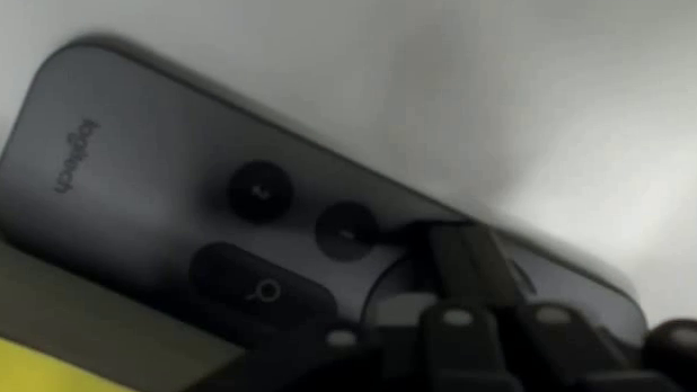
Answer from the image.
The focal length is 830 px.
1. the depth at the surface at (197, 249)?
17.0cm
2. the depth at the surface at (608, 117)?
17.5cm
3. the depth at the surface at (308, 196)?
17.0cm
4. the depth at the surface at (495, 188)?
17.8cm
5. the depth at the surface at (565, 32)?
17.0cm
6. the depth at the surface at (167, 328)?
16.5cm
